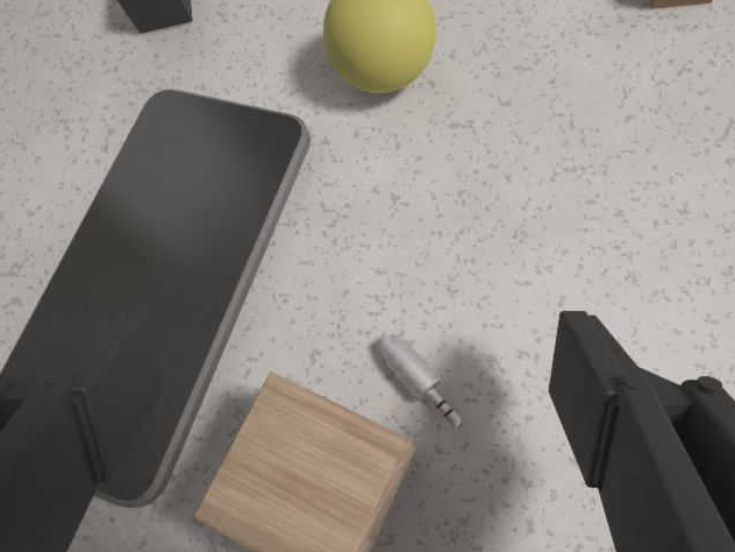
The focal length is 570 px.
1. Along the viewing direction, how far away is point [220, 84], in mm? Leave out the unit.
247
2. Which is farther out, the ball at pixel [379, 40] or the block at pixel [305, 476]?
ball
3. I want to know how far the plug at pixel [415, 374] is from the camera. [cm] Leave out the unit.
18.2
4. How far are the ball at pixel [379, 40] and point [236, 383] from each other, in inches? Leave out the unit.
5.1
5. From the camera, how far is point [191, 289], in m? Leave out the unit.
0.205
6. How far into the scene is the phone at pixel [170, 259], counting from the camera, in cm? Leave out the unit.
21.1
